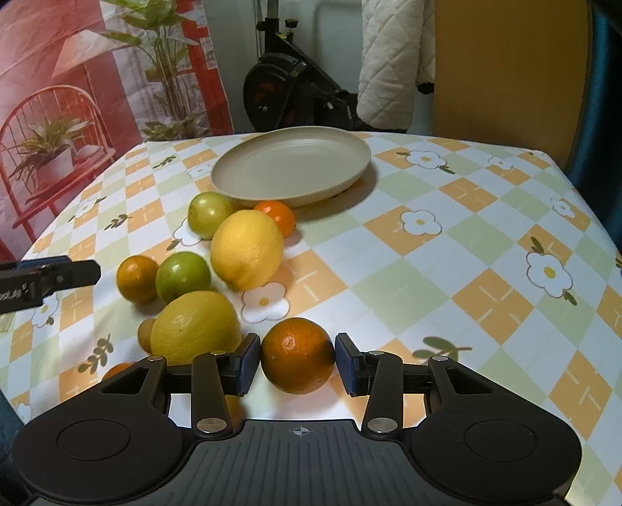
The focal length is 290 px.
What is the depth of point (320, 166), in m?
0.34
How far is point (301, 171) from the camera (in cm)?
34.2
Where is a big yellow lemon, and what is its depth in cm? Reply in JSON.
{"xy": [247, 249], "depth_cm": 20.2}
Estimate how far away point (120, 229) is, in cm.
33.6
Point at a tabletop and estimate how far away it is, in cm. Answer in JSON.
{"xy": [428, 273], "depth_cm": 21.9}
